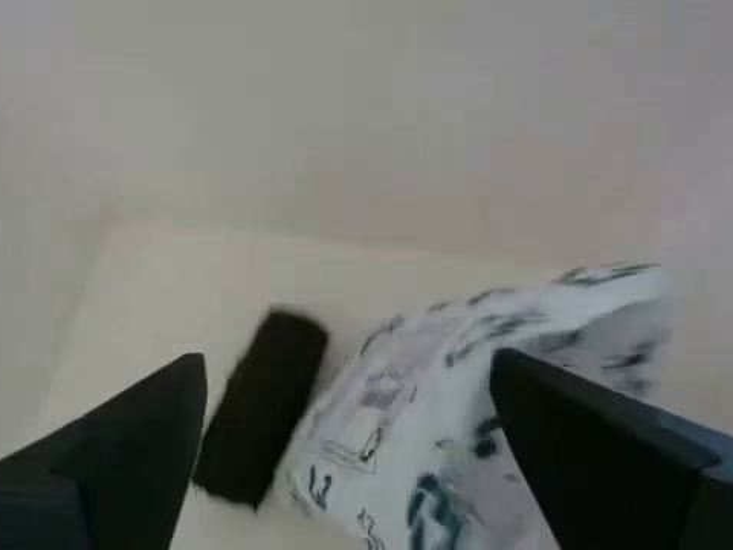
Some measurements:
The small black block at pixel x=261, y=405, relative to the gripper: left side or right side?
Left

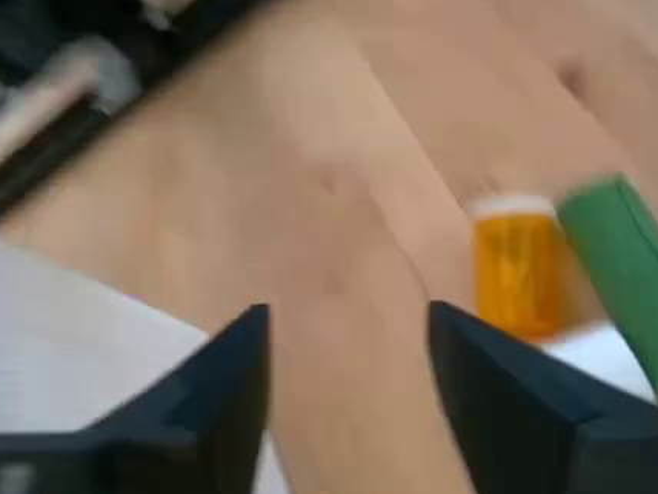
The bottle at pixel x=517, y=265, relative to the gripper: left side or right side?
Right

